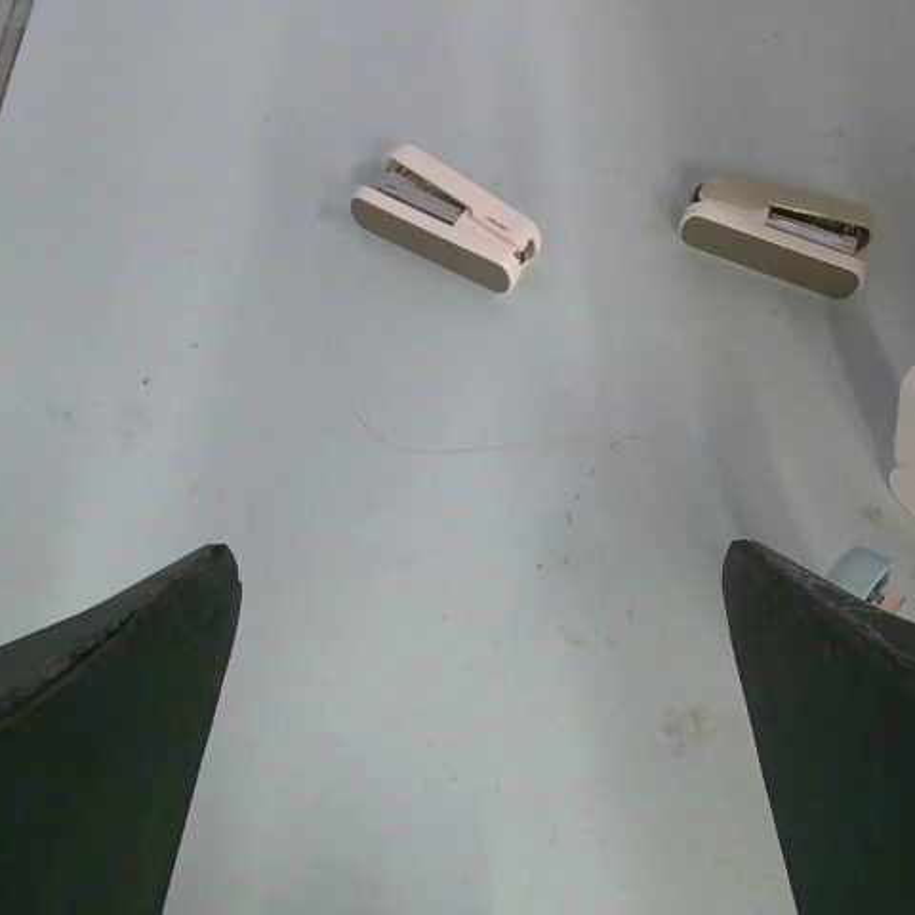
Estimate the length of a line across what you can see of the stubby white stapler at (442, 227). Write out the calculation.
Real size ≈ 4.8 cm
Endpoints: (425, 256), (471, 183)
Size in pixels = √((471 − 425)² + (256 − 183)²) = 86 px
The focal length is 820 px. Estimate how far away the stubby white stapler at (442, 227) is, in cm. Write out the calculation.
Depth = focal length × real size ÷ size in pixels = 820 × 4.8 ÷ 86 = 45.8 cm
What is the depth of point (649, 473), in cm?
42.2
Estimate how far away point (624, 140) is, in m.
0.51
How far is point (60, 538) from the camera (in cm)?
39.6
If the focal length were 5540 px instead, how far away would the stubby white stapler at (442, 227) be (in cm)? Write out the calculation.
Depth = focal length × real size ÷ size in pixels = 5540 × 4.8 ÷ 86 = 309.2 cm
